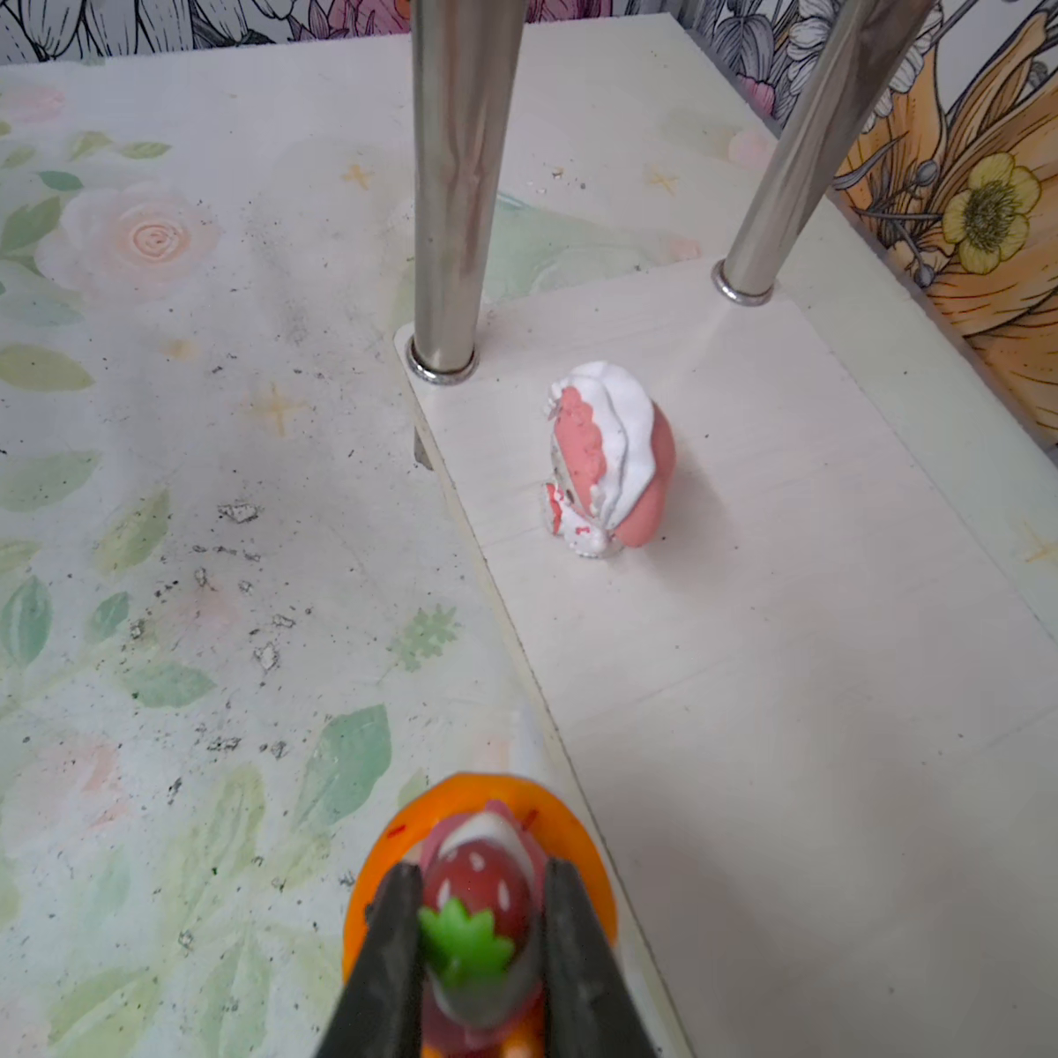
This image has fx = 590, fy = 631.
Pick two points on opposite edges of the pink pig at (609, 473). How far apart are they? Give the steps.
True size ≈ 6.2 cm
Opposite edges: (605, 557), (616, 366)
Size in pixels = √((616 - 605)² + (557 - 366)²) = 191 px
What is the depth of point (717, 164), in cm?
44.7
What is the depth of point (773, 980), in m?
0.17
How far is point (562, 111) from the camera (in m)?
0.45
